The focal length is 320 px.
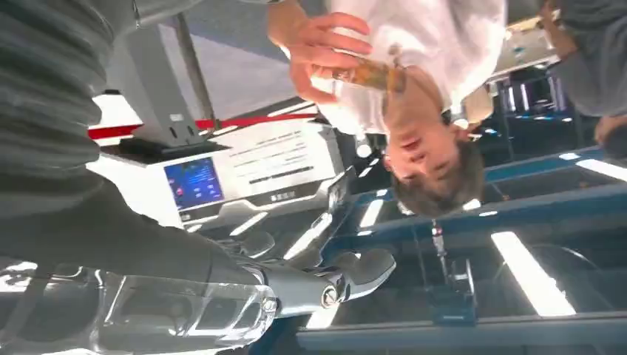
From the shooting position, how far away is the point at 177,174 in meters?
9.070
